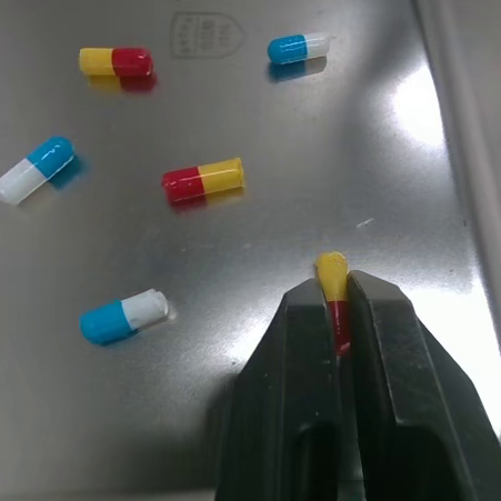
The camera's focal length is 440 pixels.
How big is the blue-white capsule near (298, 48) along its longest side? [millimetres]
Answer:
About 19 mm, I think.
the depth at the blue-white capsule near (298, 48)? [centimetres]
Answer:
I'd say 12.8 cm.
